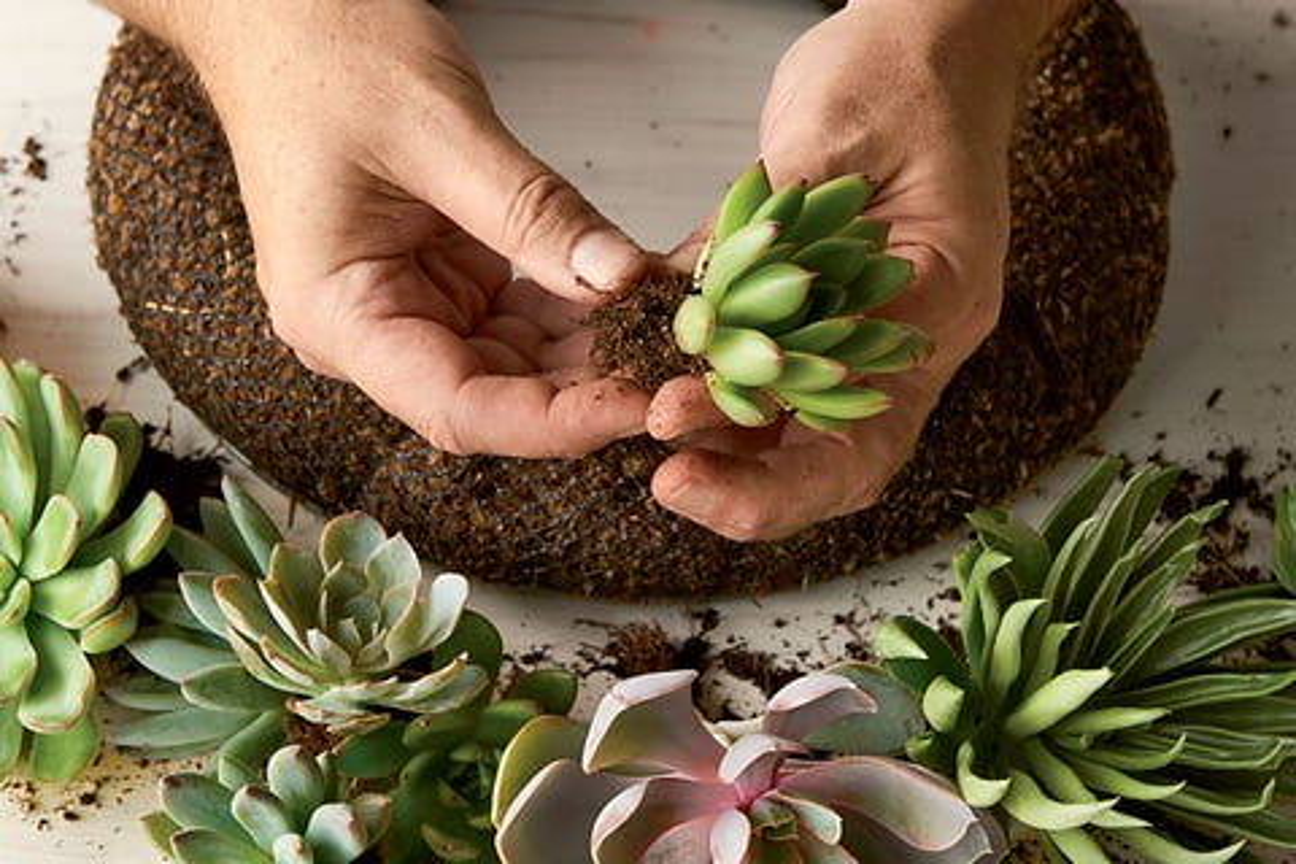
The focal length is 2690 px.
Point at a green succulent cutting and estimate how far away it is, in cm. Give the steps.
Position in the image: (797, 306)
Opposite edges: (789, 187), (805, 425)
Span in pixels = √((805 - 789)² + (425 - 187)²) = 239 px
Physical span ≈ 6.2 cm
Depth = focal length × physical span / span in pixels = 2690 × 6.2 / 239 = 69.8 cm
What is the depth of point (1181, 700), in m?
0.799
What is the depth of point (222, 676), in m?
0.809
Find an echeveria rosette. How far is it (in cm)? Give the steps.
Position in the image: (290, 635)
Opposite edges: (109, 689), (476, 616)
Span in pixels = √((476 - 109)² + (689 - 616)²) = 374 px
Physical span ≈ 11.1 cm
Depth = focal length × physical span / span in pixels = 2690 × 11.1 / 374 = 79.8 cm
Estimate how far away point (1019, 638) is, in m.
0.777
